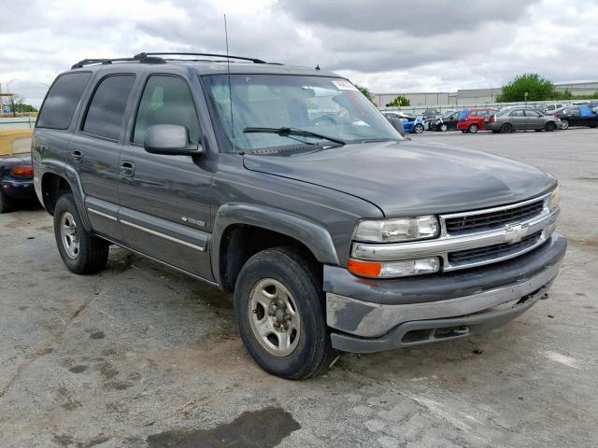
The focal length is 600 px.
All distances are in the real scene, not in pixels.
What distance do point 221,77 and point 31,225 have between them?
18.2 ft

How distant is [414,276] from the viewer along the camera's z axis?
306cm

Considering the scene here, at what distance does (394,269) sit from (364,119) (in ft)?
6.27

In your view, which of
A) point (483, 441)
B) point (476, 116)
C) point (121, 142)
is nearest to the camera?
point (483, 441)

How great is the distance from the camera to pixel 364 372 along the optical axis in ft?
12.0

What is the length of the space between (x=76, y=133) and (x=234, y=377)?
2969 mm

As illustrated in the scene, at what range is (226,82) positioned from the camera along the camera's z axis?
165 inches

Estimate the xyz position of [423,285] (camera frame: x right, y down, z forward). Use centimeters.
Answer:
(63, 31, 302)

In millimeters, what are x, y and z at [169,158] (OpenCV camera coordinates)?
(-900, -458, 4184)

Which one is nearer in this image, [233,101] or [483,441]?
[483,441]

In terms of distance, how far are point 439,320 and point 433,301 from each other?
0.42 feet

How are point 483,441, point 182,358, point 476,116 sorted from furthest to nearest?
point 476,116, point 182,358, point 483,441

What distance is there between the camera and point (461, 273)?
3.16m

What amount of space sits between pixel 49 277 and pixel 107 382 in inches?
104

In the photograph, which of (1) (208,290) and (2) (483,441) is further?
(1) (208,290)

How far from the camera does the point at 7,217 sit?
9.27 m

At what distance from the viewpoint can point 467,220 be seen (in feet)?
10.3

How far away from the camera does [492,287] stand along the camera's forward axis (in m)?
3.18

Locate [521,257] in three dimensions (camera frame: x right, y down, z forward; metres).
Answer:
(1.30, 0.19, 3.50)

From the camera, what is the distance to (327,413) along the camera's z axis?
319 centimetres

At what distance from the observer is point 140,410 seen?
327cm

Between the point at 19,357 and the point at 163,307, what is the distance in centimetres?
122

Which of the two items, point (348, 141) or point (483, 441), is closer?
point (483, 441)
